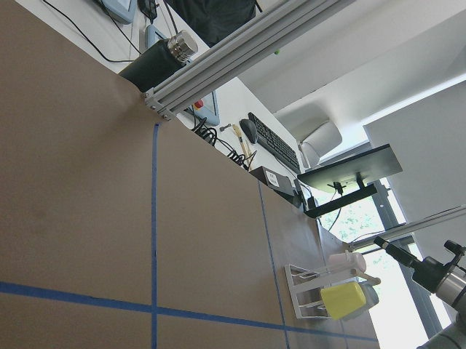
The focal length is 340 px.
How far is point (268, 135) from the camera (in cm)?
149.7
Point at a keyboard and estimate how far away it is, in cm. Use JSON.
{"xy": [267, 138], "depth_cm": 147.8}
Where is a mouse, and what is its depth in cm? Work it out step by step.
Location: (246, 125)
Endpoints: (243, 119), (256, 139)
Size in pixels = √((256 − 243)² + (139 − 119)²) = 24 px
Physical size ≈ 9.8 cm
Depth = focal length × physical size ÷ size in pixels = 340 × 9.8 ÷ 24 = 138.8 cm
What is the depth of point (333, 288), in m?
0.795
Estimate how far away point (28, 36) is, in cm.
47.9
